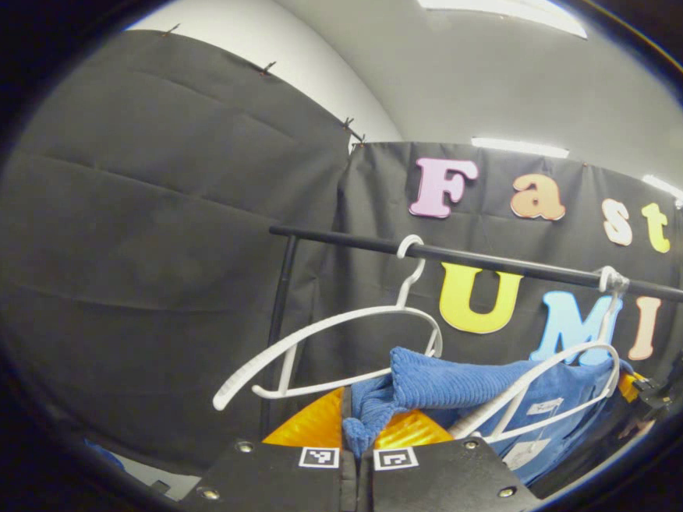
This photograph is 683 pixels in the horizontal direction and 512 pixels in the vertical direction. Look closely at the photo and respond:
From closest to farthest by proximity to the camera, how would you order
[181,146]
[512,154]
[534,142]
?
1. [181,146]
2. [512,154]
3. [534,142]

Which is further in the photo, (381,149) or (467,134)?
(467,134)

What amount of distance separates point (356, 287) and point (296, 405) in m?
0.710

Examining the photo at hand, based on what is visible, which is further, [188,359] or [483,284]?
[483,284]

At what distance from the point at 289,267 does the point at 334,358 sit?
0.724m

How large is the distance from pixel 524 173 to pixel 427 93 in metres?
1.992

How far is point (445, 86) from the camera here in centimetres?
183.1

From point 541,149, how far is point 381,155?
2559 millimetres

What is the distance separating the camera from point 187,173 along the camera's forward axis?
636 mm

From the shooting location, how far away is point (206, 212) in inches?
27.59

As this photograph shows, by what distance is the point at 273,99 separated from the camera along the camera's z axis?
883 millimetres

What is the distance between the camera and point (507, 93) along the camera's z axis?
152.8 centimetres

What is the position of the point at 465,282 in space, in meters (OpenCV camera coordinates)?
(0.465, 0.114, 0.851)

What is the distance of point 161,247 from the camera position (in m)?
0.585

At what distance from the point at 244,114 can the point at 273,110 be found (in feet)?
0.552

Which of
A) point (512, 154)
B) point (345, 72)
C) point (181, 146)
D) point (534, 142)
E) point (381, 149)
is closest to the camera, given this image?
point (181, 146)

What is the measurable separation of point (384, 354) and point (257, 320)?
1.634 feet

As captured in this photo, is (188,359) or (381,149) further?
(381,149)

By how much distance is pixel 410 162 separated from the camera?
113.4 cm

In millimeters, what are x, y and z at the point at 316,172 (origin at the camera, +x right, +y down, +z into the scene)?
(-119, -444, 1105)

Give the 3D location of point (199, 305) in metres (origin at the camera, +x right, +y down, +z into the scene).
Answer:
(-0.452, 0.174, 0.680)

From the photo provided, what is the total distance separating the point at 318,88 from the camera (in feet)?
4.650

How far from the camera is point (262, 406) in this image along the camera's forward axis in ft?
1.282
